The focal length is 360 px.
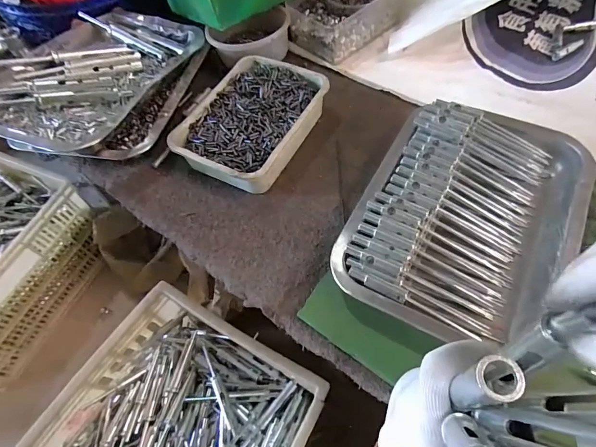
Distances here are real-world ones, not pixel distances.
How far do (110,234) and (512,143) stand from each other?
0.91 m

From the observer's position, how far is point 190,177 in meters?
0.43

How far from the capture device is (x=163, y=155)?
0.43 meters

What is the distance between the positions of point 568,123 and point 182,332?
70.8cm

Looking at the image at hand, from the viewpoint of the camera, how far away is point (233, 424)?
1.958 feet

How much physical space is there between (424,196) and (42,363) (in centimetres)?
103.2

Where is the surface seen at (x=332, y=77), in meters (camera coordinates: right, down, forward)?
(0.048, -0.197, 0.487)

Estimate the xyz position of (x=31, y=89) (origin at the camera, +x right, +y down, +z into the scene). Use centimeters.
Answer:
(-30.4, -15.4, 44.0)

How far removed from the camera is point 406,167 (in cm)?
35.1

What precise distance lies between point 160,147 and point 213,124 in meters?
0.07

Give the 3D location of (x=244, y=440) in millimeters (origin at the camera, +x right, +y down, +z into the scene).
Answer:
(-85, 356, 601)

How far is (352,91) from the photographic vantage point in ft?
1.56

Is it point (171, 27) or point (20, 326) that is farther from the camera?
point (20, 326)

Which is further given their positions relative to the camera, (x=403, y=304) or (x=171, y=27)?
(x=171, y=27)

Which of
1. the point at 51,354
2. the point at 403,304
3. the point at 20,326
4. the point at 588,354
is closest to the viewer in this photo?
the point at 588,354

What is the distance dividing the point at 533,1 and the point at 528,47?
10.8 cm

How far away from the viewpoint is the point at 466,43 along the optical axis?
0.49m

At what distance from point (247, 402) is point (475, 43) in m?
0.66

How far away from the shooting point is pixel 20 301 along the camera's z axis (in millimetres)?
837

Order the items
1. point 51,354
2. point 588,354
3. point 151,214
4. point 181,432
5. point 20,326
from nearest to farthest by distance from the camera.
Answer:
point 588,354, point 151,214, point 181,432, point 20,326, point 51,354

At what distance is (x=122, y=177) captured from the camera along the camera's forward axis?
0.45m

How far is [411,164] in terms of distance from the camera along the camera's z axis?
353 mm

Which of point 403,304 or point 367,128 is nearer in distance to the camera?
point 403,304
